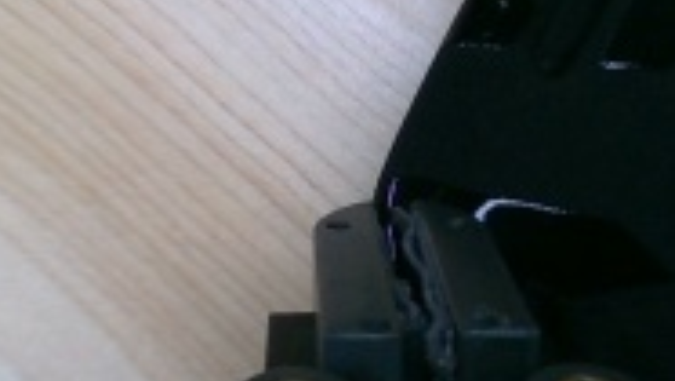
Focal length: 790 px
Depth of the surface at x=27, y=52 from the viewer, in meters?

The depth is 0.144 m.

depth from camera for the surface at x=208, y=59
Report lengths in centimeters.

14.5 cm or so.

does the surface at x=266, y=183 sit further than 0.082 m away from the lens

Yep.

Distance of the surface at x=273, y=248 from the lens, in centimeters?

It's roughly 13.8 cm from the lens.

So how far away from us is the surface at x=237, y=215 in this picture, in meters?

I'd estimate 0.139 m.

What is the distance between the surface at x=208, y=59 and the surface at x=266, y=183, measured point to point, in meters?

About 0.026 m.

